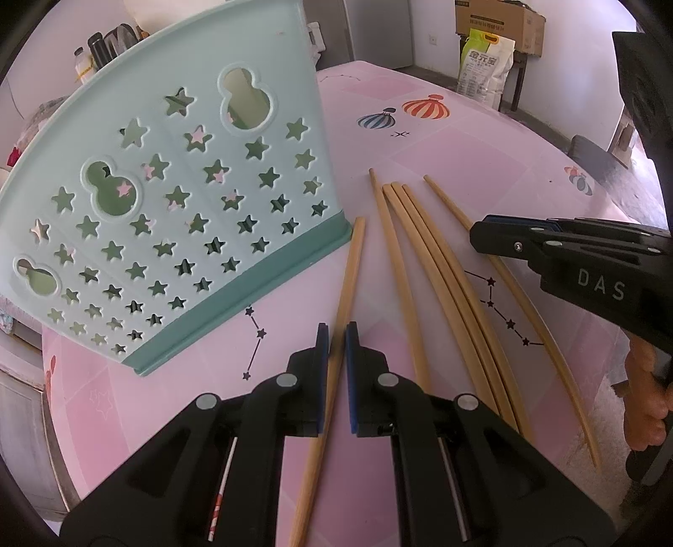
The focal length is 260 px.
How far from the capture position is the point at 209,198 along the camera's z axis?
99 millimetres

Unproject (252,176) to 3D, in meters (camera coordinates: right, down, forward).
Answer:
(-0.037, -0.040, 0.104)

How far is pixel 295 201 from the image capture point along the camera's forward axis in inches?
5.07

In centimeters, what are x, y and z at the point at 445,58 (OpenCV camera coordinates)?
(83.3, -163.6, 138.3)

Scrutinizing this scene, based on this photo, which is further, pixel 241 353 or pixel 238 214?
pixel 241 353

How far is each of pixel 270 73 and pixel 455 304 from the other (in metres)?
0.145

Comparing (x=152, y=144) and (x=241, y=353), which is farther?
(x=241, y=353)

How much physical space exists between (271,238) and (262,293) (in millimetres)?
41

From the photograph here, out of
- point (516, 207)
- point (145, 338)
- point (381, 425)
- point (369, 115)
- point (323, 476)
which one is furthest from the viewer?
point (369, 115)

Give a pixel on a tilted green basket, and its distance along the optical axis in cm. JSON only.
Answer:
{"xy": [177, 211], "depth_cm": 9.2}

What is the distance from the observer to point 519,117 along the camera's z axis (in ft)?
3.543

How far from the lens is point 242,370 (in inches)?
5.38

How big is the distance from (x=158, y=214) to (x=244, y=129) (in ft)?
0.163

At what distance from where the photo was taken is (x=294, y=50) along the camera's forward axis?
71 mm

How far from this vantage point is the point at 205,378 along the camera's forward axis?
13.6cm

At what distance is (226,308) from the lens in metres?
0.151

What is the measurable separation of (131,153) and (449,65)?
224.9 cm

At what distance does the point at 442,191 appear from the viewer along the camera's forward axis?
0.181 metres
